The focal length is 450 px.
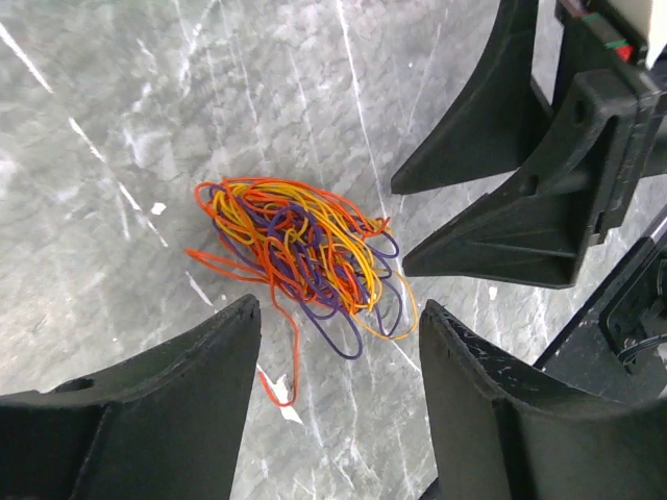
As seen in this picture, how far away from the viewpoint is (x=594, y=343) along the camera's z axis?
386 mm

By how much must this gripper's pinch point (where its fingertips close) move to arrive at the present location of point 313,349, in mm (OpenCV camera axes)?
(-15, 44, 133)

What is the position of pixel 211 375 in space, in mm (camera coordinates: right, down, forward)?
(-26, 27, 99)

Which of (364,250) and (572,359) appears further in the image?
(572,359)

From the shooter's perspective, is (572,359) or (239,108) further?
(572,359)

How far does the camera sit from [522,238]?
0.199 meters

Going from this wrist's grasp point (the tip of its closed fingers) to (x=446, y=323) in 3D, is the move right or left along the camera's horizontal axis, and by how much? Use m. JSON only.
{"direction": "right", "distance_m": 0.026}

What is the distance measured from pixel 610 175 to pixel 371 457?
227 millimetres

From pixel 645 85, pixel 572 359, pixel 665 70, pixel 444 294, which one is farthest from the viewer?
pixel 572 359

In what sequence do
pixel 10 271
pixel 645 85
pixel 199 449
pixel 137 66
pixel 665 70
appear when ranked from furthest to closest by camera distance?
pixel 137 66, pixel 10 271, pixel 665 70, pixel 645 85, pixel 199 449

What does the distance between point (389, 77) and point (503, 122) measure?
113mm

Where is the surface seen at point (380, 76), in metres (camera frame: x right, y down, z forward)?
(0.034, -0.122, 0.314)

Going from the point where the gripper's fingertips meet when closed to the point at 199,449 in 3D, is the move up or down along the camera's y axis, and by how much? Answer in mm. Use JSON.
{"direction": "down", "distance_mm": 22}

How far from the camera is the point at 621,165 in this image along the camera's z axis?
153mm

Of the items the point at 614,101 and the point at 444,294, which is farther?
the point at 444,294

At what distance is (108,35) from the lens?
0.811 feet

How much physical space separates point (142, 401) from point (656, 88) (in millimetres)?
165

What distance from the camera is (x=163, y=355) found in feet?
0.309

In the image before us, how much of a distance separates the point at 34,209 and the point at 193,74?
111mm

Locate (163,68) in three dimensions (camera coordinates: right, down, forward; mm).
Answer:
(-95, -102, 257)

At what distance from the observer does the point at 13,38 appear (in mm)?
230

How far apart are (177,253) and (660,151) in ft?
0.779

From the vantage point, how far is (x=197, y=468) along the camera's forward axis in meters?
0.091

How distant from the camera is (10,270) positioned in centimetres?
22.4

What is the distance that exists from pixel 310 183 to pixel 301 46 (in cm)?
9.0

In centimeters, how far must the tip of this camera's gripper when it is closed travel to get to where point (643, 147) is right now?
12.2

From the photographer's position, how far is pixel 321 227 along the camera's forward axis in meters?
0.246
